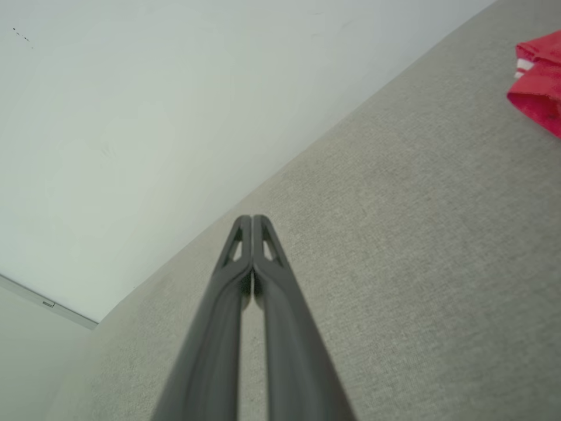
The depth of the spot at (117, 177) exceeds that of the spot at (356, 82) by 9.0 cm.
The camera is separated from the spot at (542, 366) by 13.9 cm.
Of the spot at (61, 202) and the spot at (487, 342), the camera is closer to the spot at (487, 342).
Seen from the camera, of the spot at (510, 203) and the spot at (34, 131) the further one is the spot at (34, 131).
